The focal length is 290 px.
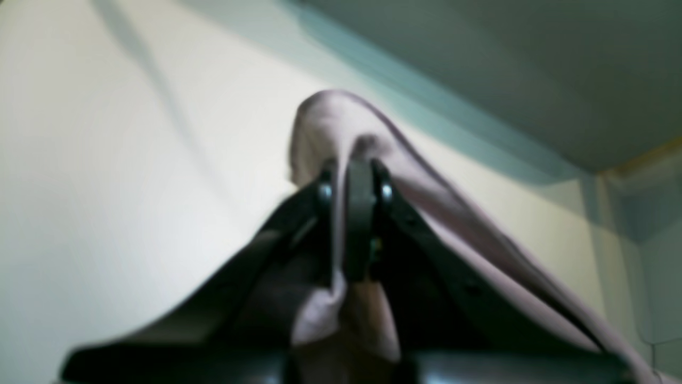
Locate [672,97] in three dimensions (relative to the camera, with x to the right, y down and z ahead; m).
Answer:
(0.499, -0.149, 0.431)

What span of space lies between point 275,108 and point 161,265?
207mm

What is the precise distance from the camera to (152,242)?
0.806 feet

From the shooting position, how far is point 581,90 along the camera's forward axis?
0.451m

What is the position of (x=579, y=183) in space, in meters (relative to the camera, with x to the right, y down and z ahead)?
(0.436, -0.022, 0.536)

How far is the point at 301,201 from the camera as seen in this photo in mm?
96

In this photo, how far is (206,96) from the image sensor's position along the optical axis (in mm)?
319

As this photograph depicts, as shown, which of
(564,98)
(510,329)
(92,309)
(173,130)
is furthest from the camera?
(564,98)

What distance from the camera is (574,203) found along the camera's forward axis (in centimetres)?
50.3

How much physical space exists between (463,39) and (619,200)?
464 millimetres

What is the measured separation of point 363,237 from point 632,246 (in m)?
0.665

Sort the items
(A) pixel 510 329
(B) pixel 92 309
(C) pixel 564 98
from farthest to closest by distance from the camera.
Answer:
(C) pixel 564 98, (B) pixel 92 309, (A) pixel 510 329

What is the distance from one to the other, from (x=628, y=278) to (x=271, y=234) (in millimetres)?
642

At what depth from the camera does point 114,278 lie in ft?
0.743

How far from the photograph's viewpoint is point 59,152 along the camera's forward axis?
0.245 metres

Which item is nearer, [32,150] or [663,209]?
[32,150]

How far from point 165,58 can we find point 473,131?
44.5cm

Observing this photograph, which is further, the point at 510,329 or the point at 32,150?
the point at 32,150

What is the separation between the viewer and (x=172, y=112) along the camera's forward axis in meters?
0.297

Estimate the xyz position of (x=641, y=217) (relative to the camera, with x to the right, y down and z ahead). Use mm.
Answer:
(575, 44, 554)

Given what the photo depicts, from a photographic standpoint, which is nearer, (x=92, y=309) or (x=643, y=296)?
(x=92, y=309)

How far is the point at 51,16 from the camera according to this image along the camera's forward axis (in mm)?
294

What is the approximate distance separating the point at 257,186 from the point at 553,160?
0.539m
